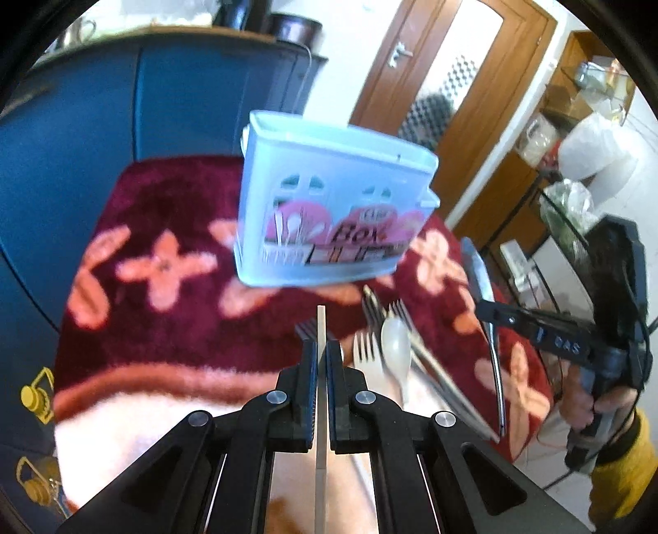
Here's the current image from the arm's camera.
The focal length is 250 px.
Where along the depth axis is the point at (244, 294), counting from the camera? ~0.22 metres
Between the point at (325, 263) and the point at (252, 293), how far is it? ~0.07 metres
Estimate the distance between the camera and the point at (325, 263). ~0.24 metres
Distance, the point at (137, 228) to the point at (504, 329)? ~0.49 metres
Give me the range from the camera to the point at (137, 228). ~0.23 metres
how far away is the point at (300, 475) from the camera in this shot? ~0.13 metres
